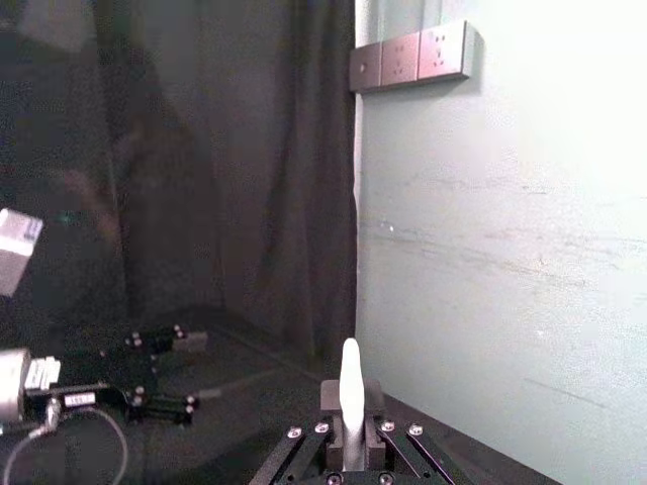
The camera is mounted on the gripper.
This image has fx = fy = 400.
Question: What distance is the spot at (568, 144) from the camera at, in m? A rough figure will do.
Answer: 0.62 m

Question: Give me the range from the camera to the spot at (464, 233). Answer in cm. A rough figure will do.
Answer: 76 cm

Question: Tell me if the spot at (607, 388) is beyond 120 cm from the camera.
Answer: no

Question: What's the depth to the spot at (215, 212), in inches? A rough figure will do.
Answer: 33 in

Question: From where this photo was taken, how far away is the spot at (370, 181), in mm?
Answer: 914 mm

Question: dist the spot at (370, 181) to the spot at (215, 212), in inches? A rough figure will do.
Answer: 14 in

